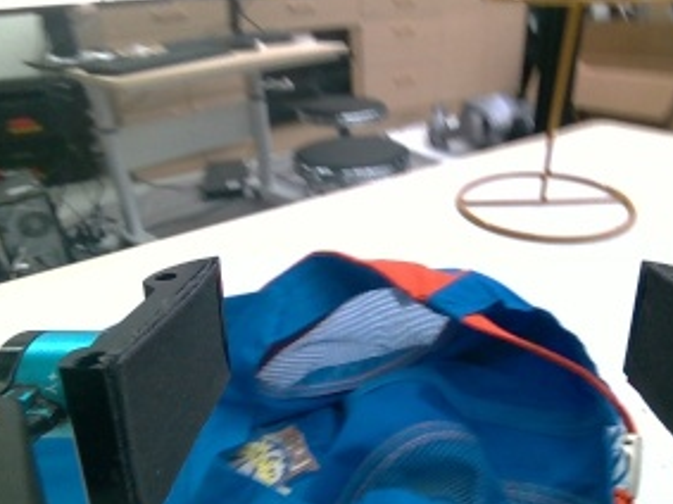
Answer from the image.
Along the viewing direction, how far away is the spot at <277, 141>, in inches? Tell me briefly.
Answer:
112.0 inches or so.
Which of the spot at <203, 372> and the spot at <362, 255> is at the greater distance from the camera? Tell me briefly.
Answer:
The spot at <362, 255> is deeper.
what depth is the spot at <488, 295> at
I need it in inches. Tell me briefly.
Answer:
The depth is 9.1 inches.
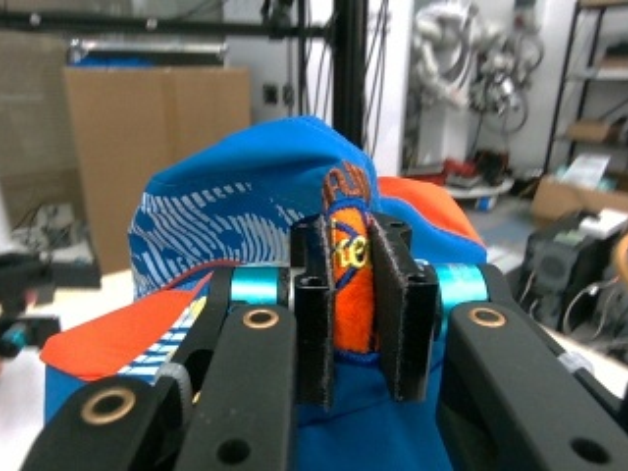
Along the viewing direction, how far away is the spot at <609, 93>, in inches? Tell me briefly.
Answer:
108.1 inches or so.
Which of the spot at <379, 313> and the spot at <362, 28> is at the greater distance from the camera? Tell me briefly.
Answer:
The spot at <362, 28> is deeper.
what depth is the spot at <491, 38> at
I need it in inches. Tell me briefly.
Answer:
The depth is 113.2 inches.
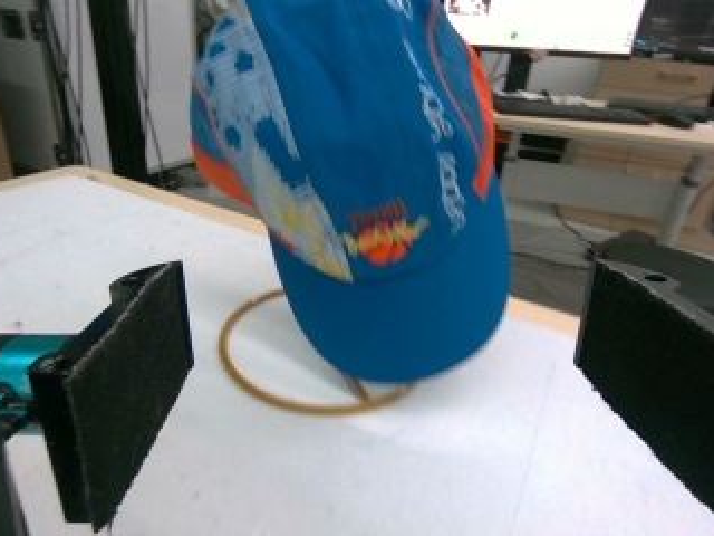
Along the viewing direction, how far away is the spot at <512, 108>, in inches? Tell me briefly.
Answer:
55.0 inches or so.
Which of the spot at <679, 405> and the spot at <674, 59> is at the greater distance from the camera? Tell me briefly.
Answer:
The spot at <674, 59> is deeper.
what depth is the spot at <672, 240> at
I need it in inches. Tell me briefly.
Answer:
The depth is 68.2 inches.
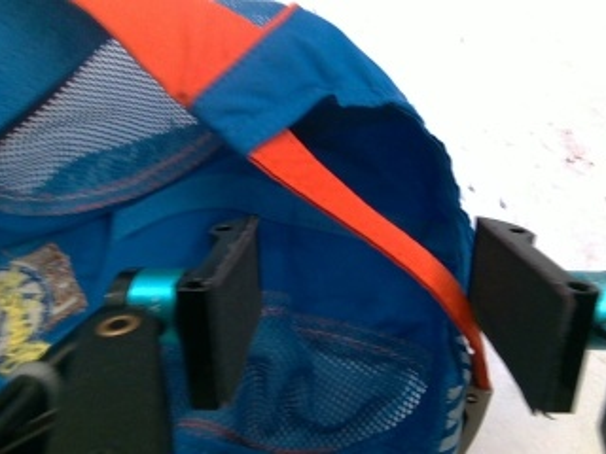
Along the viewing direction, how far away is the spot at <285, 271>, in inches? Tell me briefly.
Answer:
5.7 inches or so.
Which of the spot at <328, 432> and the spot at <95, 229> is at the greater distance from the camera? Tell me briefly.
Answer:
The spot at <95, 229> is deeper.
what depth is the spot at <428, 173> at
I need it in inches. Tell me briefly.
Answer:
The depth is 5.0 inches.
